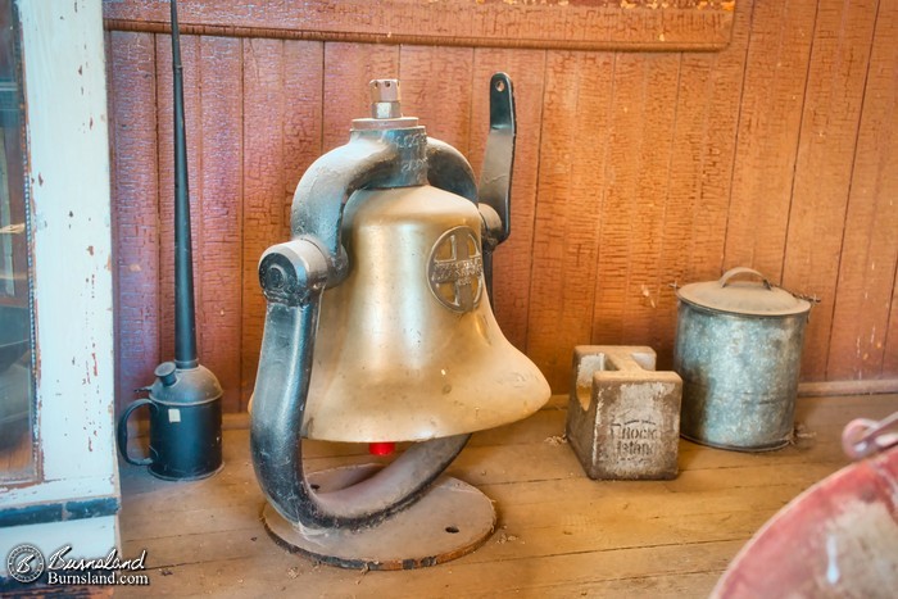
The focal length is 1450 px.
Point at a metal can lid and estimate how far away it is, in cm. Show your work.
Location: (743, 295)
Endpoints: (679, 289), (810, 304)
Size in pixels = sqrt((810 - 679)^2 + (304 - 289)^2) = 132 px
True size: about 21.6 cm
Depth = focal length * true size / size in pixels = 1450 * 21.6 / 132 = 237.3 cm
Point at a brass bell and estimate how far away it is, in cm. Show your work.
Location: (385, 323)
Endpoints: (335, 558), (500, 73)
Size in pixels = sqrt((500 - 335)^2 + (558 - 73)^2) = 512 px
True size: about 66.6 cm
Depth = focal length * true size / size in pixels = 1450 * 66.6 / 512 = 188.6 cm
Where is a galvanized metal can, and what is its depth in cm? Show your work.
Location: (739, 361)
Endpoints: (739, 267), (739, 449)
Size in pixels = 449 - 267 = 182 px
True size: about 29.7 cm
Depth = focal length * true size / size in pixels = 1450 * 29.7 / 182 = 236.6 cm
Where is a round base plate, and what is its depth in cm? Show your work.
Location: (398, 534)
Endpoints: (270, 534), (493, 521)
Size in pixels = sqrt((493 - 270)^2 + (534 - 521)^2) = 223 px
True size: about 30.9 cm
Depth = focal length * true size / size in pixels = 1450 * 30.9 / 223 = 200.9 cm
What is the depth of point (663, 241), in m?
2.550
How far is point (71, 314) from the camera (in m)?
1.822
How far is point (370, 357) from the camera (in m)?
1.879
